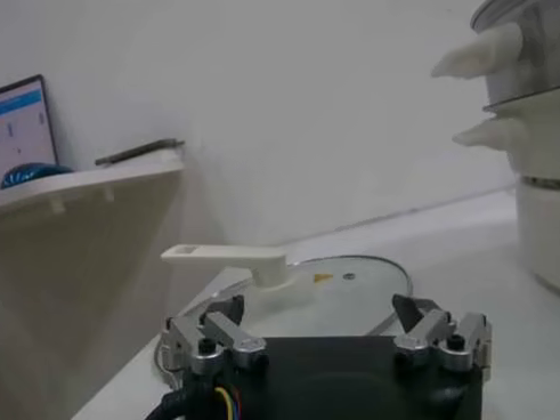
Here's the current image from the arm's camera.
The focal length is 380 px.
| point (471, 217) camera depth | 56 cm. |
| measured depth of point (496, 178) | 66 cm. |
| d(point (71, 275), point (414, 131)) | 82 cm. |
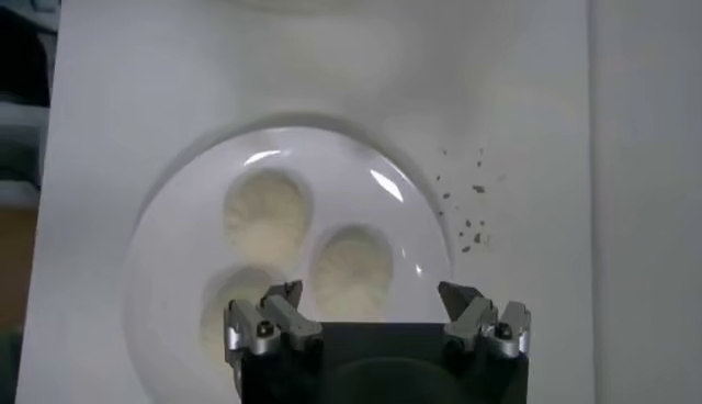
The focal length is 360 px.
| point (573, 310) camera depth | 42 cm. |
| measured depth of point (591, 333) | 42 cm. |
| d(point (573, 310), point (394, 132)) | 29 cm. |
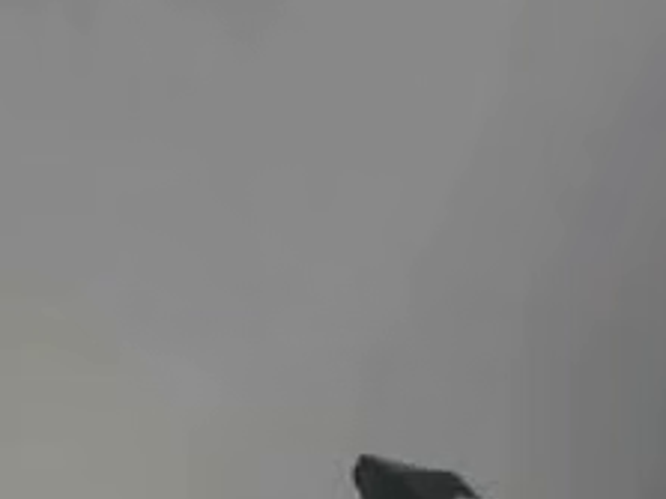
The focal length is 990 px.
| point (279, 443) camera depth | 69 cm. |
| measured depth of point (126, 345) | 67 cm. |
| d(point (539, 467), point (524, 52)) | 27 cm. |
